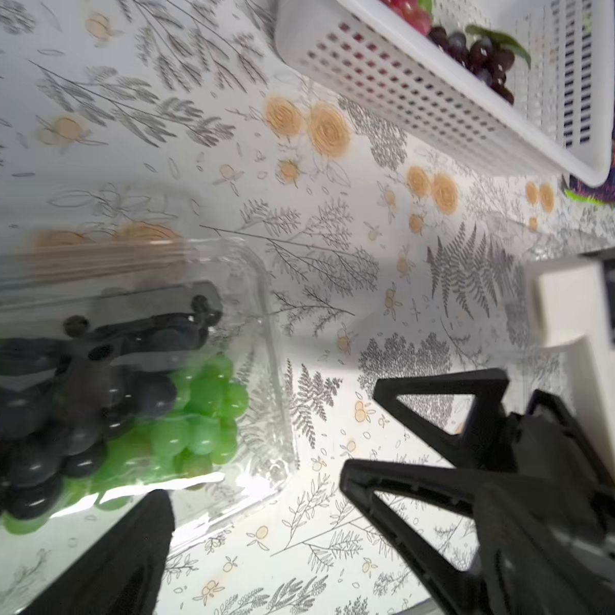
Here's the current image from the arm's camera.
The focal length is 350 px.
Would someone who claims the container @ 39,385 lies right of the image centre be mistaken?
Yes
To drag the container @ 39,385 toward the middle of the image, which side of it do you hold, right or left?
Right
